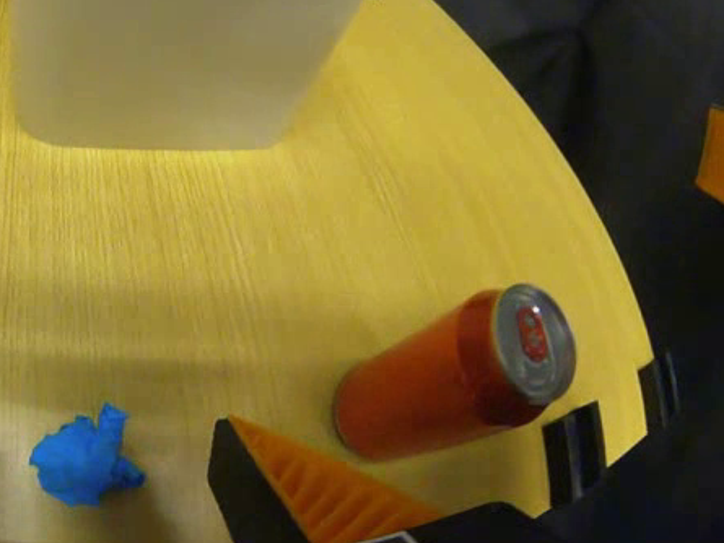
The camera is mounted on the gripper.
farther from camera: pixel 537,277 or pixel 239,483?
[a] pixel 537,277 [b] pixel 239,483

a

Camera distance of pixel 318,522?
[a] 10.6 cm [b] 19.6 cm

a

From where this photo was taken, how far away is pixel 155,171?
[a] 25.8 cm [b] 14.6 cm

a

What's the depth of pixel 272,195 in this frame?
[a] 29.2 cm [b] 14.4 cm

a

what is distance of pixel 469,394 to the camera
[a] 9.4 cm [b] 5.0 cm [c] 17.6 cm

c

